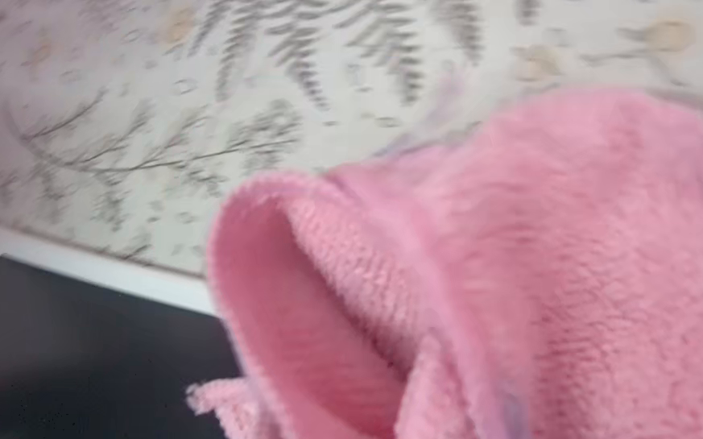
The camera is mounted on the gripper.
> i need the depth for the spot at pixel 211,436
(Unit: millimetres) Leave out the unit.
157
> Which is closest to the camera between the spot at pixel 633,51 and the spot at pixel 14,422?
spot at pixel 633,51
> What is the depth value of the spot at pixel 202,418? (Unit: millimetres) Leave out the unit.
159
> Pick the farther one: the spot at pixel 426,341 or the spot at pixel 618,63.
spot at pixel 618,63
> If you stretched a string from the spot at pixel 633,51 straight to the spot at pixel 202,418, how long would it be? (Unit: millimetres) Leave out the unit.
153
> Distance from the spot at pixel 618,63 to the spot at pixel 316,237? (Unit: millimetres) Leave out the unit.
94
